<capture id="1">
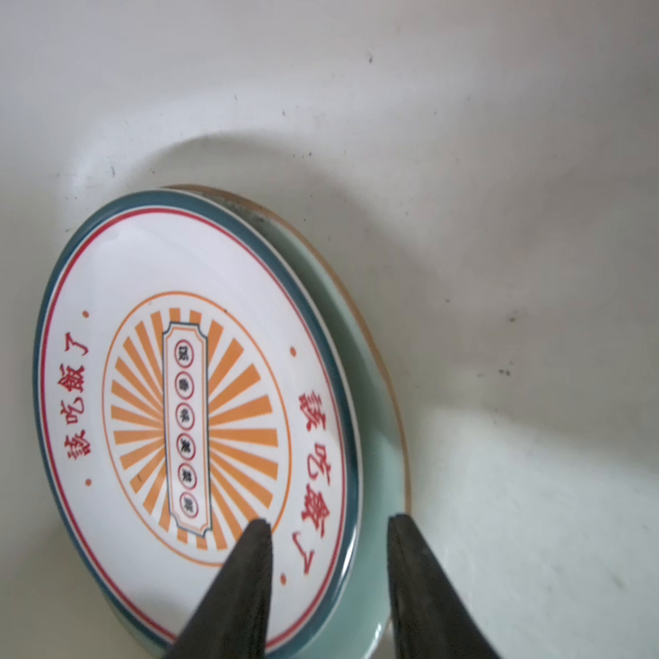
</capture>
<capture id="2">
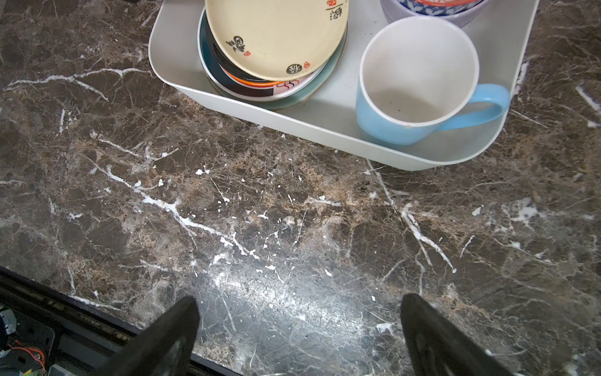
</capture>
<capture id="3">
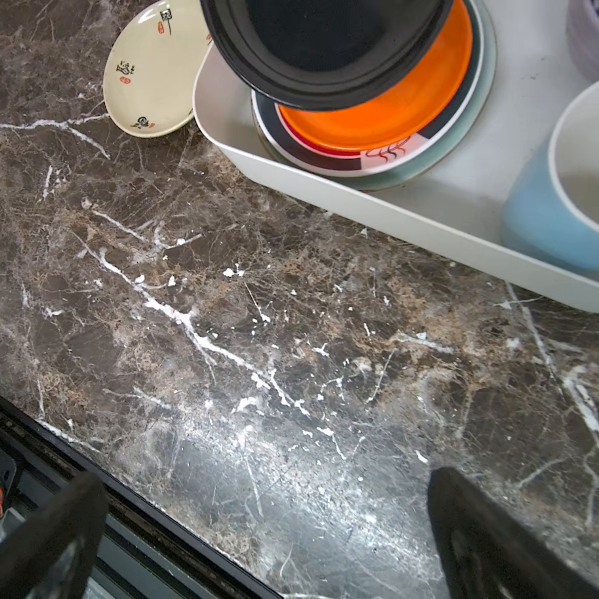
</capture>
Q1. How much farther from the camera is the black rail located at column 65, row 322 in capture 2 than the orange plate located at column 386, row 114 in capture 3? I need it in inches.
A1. 2.1 inches.

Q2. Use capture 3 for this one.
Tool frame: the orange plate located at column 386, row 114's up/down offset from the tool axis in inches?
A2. 3.5 inches up.

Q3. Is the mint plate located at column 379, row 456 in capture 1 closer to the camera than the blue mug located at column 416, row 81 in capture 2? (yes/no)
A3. Yes.

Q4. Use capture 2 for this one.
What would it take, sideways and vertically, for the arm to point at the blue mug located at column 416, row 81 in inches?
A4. 4.4 inches to the right; 3.1 inches up.

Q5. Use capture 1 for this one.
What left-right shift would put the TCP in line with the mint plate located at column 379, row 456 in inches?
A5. 0.6 inches to the right.

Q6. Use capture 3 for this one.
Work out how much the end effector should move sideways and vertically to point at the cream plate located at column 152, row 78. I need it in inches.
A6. 5.0 inches to the left; 4.8 inches up.

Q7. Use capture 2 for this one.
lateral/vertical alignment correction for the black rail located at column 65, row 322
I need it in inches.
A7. 13.7 inches to the left; 8.8 inches down.

